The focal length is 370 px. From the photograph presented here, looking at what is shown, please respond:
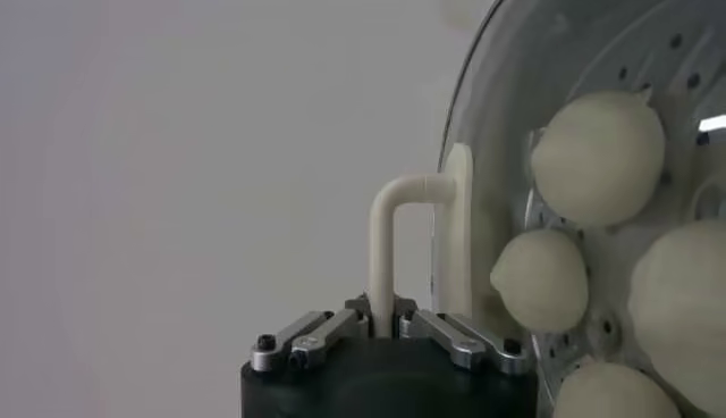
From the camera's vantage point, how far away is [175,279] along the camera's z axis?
1.709ft

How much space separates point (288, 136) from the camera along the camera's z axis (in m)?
0.530

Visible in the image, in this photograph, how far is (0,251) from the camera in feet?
1.674

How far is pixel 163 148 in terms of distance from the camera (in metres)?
0.520

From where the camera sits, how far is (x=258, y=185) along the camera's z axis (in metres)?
0.529

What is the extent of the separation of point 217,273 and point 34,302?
25.3 centimetres

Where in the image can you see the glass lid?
(458, 215)

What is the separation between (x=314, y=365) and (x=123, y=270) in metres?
0.488

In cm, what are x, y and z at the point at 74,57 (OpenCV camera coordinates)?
(-40.1, -21.1, 51.0)

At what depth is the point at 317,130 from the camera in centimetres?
53.1

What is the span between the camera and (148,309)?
0.518 m

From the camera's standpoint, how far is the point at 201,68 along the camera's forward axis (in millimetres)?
517

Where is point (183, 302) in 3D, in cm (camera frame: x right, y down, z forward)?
(-25.5, 12.9, 52.0)

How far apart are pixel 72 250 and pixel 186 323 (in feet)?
0.620

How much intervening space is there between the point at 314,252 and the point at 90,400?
0.370m
